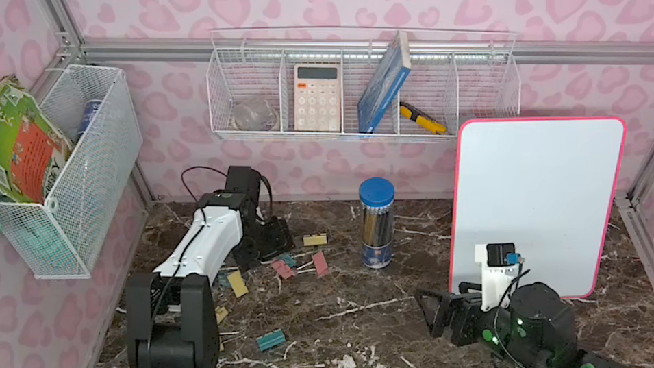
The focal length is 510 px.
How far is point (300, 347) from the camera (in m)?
0.987
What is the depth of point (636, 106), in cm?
108.8
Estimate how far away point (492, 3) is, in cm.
92.6
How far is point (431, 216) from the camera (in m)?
1.195
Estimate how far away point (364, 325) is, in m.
1.010
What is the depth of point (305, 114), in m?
0.970
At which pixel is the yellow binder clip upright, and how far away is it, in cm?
(236, 279), 104.7 cm
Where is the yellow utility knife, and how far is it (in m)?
(429, 123), 0.981 m
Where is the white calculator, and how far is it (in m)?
(318, 84), 0.956 m
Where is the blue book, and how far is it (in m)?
(394, 72), 0.879 m
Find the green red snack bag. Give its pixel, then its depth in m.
(20, 140), 0.745 m
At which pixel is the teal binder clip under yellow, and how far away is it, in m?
(274, 340), 0.975 m
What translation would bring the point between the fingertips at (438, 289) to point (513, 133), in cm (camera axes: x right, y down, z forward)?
13.2, -25.1, 5.8
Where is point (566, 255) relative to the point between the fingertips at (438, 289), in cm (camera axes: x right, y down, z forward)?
25.1, -4.7, 14.4
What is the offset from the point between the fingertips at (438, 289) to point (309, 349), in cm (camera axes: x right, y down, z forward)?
-22.0, 13.3, 19.8
